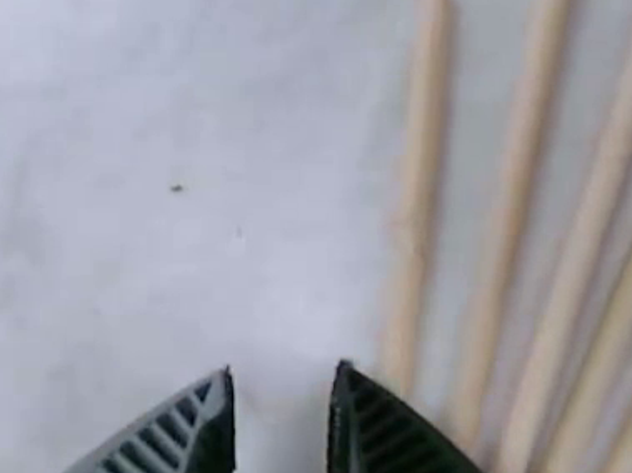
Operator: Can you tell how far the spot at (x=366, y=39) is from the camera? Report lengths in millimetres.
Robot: roughly 118 millimetres
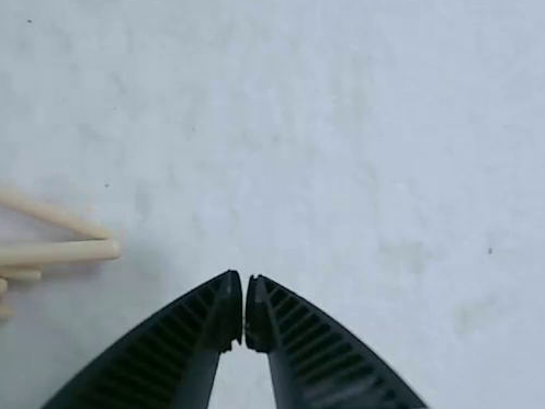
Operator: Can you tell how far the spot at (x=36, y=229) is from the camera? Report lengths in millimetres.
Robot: roughly 146 millimetres
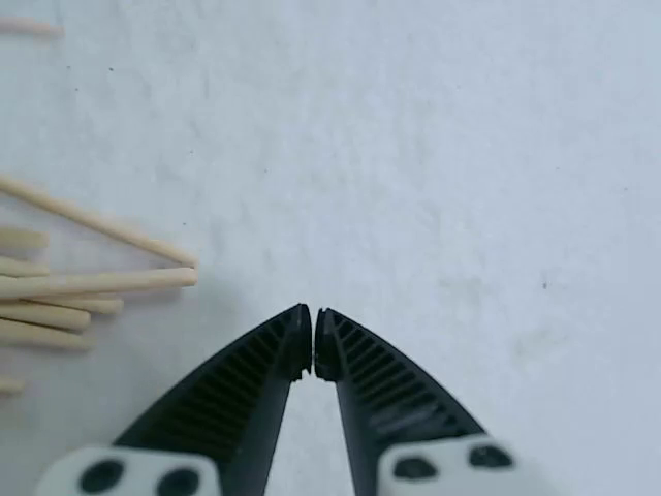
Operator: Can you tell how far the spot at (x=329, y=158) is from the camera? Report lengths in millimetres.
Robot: roughly 189 millimetres
